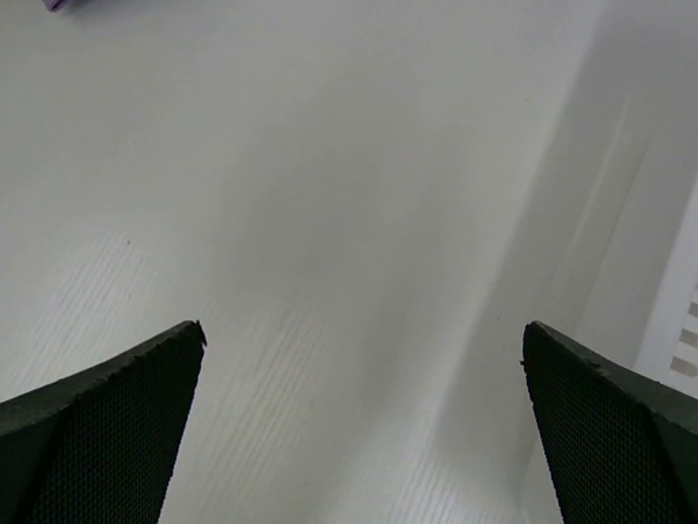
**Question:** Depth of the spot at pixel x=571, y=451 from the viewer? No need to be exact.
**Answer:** 11 centimeters.

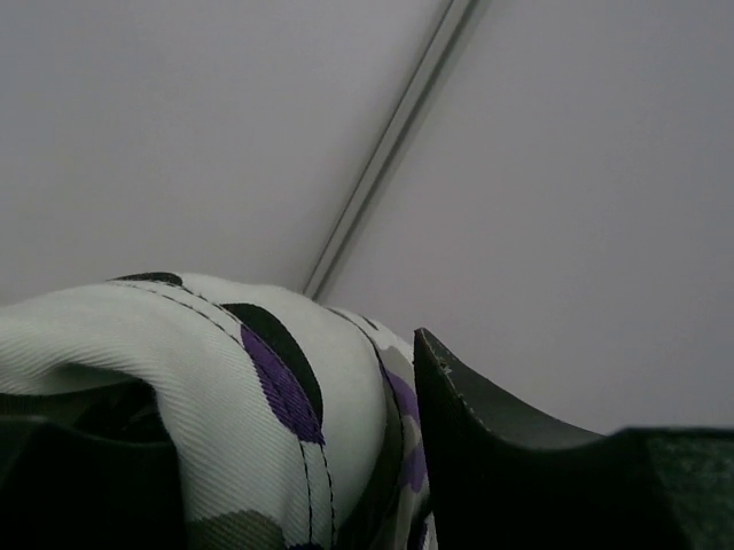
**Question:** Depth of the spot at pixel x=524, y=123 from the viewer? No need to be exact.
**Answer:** 34 centimeters.

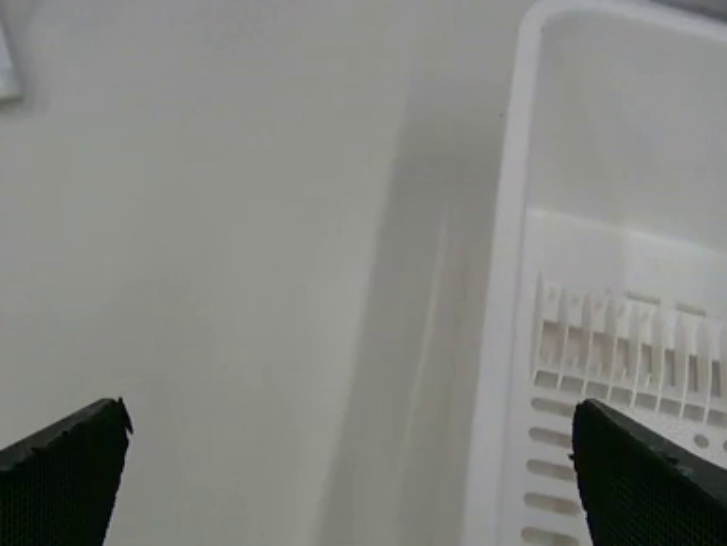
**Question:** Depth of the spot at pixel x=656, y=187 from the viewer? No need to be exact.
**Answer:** 45 centimeters.

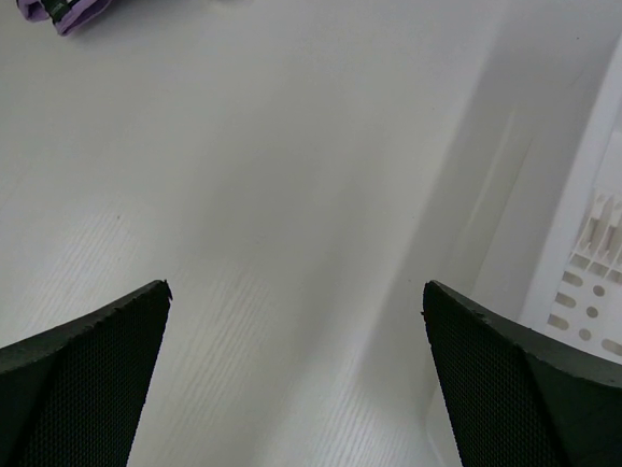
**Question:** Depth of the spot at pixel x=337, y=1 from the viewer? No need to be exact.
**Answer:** 41 centimeters.

